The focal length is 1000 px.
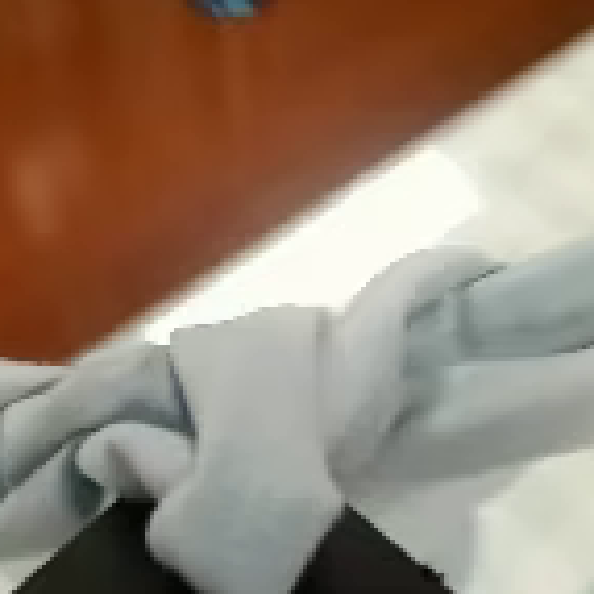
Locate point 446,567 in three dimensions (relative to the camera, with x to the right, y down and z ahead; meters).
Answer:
(0.100, 0.181, 0.671)

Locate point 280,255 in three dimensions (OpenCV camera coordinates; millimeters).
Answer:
(-14, -35, 836)

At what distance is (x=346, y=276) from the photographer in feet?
2.698

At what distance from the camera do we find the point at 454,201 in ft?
2.857

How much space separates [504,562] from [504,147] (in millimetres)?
395

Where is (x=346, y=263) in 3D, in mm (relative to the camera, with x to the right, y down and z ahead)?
(41, -28, 831)

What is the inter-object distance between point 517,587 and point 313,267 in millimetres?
302

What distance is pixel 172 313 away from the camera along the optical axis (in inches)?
31.25

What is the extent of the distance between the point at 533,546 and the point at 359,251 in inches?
11.10

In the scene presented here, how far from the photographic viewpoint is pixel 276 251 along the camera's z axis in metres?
0.841

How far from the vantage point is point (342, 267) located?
2.716ft

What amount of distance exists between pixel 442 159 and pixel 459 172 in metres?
0.020

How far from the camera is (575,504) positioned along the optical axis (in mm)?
701

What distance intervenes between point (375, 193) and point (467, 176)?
0.083m

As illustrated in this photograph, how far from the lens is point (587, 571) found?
0.671 meters

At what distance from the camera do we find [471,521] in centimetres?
69.4

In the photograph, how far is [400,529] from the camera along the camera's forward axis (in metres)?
0.688
